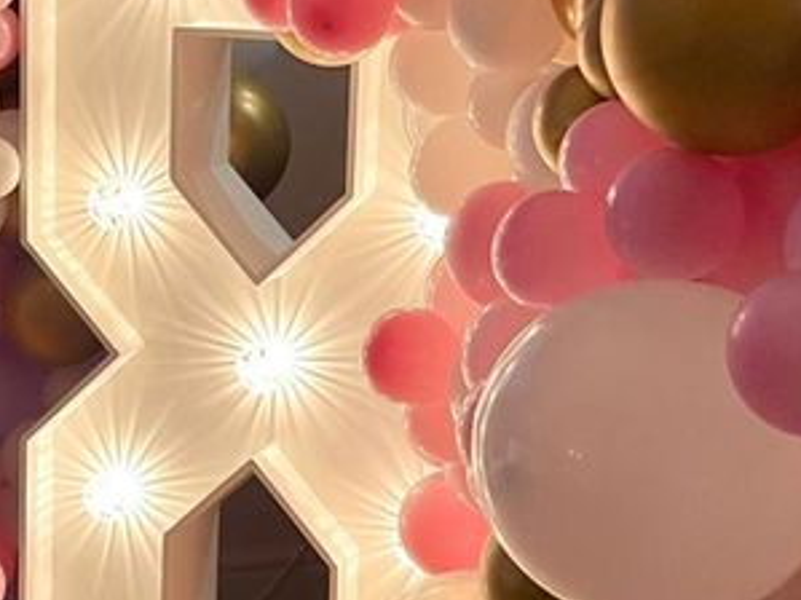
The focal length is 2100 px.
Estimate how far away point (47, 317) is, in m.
2.809
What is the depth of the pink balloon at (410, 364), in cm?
202.1
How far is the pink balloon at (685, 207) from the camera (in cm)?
135.3
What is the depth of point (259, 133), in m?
2.939
